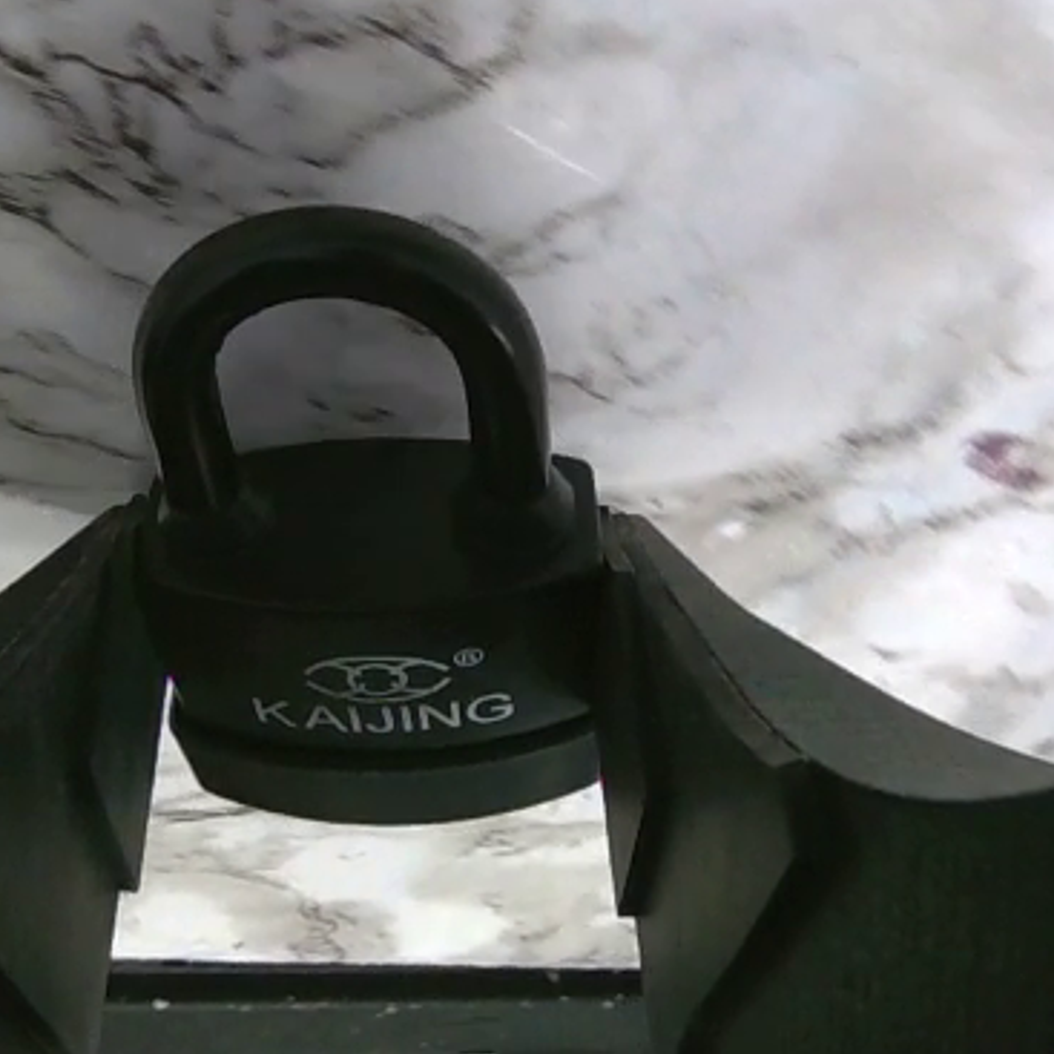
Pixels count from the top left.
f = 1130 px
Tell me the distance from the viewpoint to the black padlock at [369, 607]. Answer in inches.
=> 4.6
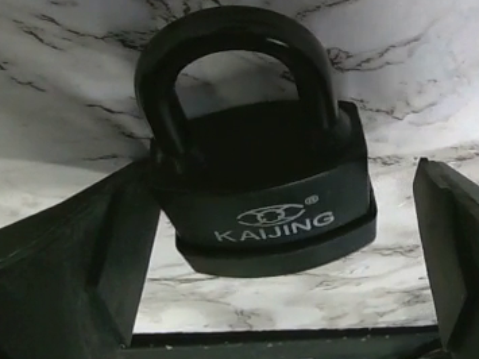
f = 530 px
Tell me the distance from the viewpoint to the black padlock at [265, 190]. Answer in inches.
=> 4.8
